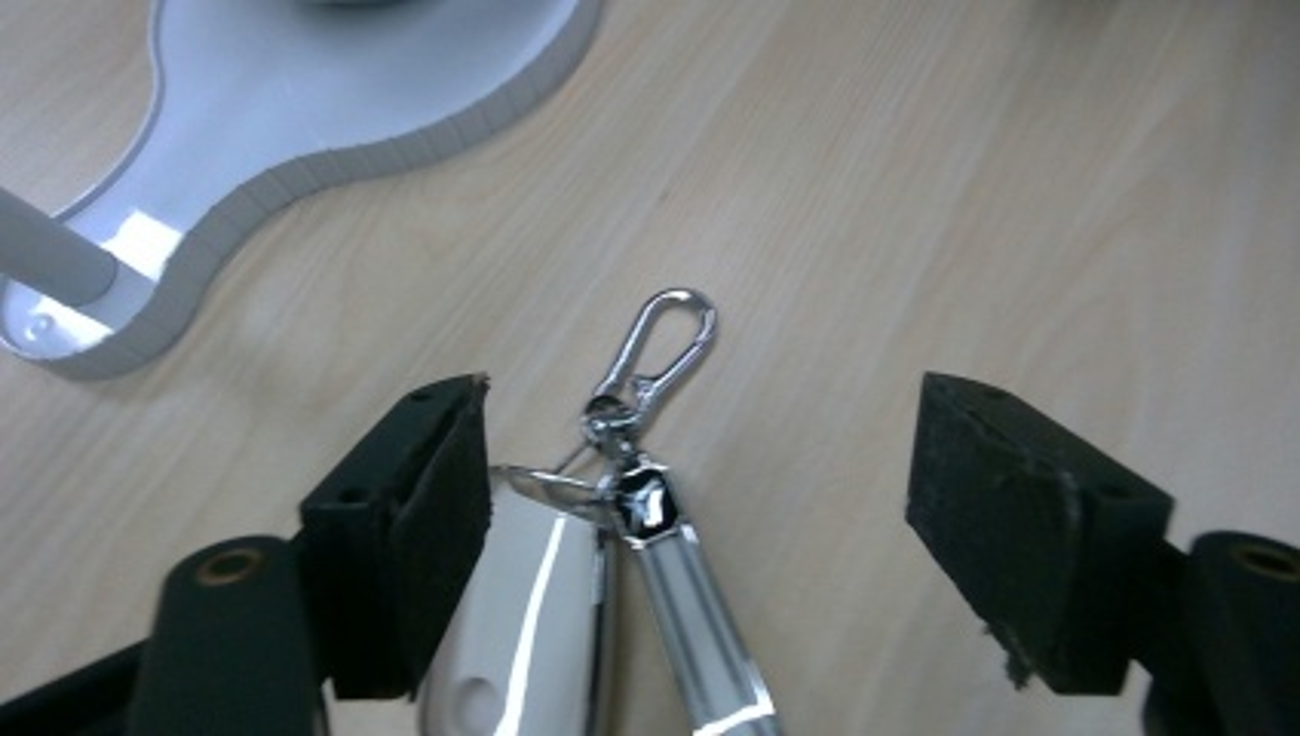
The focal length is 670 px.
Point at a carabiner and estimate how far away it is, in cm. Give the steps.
Position in the image: (630, 391)
Endpoints: (620, 352), (673, 383)
Size in the image = √((673 - 620)² + (383 - 352)²) = 61 px
Real size ≈ 1.8 cm
Depth = focal length × real size / size in the image = 670 × 1.8 / 61 = 19.8 cm
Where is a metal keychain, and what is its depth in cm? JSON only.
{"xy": [630, 501], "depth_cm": 16.8}
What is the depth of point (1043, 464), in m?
0.073
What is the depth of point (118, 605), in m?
0.177
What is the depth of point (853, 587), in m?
0.162
